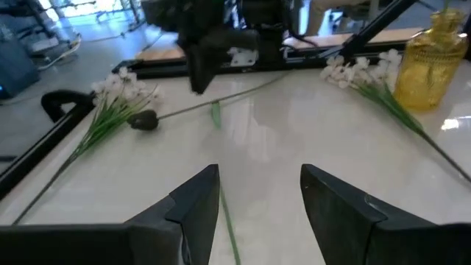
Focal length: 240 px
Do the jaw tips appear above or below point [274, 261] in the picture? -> Above
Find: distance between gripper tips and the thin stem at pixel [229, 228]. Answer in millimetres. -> Roughly 179 mm
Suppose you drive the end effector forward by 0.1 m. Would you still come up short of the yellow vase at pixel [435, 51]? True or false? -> True
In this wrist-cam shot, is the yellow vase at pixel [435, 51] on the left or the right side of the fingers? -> Right
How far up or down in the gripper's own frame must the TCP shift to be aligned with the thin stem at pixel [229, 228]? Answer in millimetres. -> 134 mm down
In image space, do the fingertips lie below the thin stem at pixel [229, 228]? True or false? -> False
